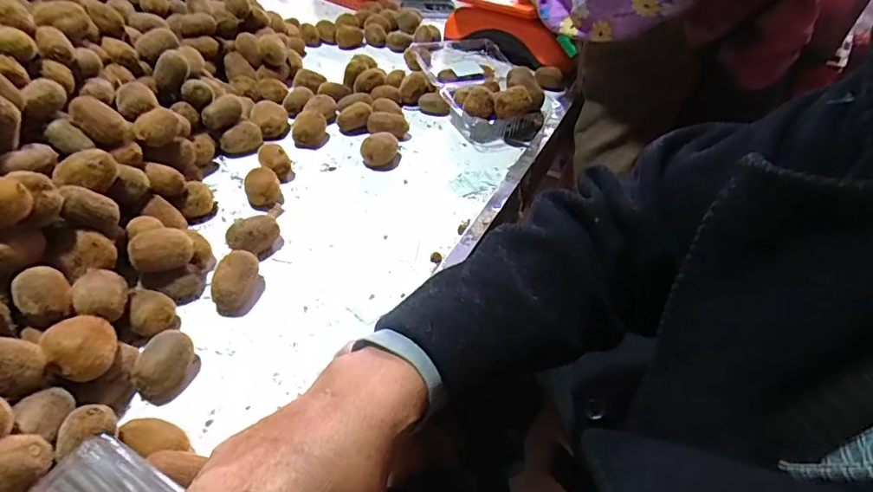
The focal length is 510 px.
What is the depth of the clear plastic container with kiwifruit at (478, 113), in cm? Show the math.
Edges: (458, 40), (522, 146)
Physical span ≈ 22.7 cm
Span in the image = √((522 − 458)² + (146 − 40)²) = 124 px
Distance from the camera = focal length × physical span / span in the image = 510 × 22.7 / 124 = 93.4 cm
